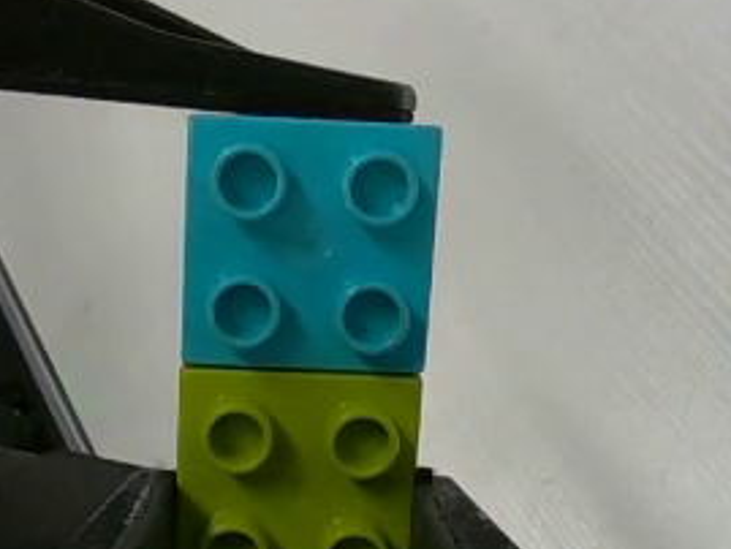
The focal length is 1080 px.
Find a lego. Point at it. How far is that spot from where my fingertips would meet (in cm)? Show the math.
Where the fingertips would meet: pixel (292, 496), depth ≈ 14.9 cm
Lego: pixel (311, 213), depth ≈ 13.2 cm
Forward = object depth - fingertip depth = 13.2 - 14.9 = -1.7 cm
Right of the fingertips ≈ 0.2 cm
Down from the fingertips ≈ -3.7 cm
Straight-line distance = √(forward² + right² + down²) = √((-1.7)² + 0.2² + (-3.7)²) = 4.1 cm
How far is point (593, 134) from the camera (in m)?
0.37
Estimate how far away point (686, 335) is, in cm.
34.8
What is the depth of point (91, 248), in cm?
53.5
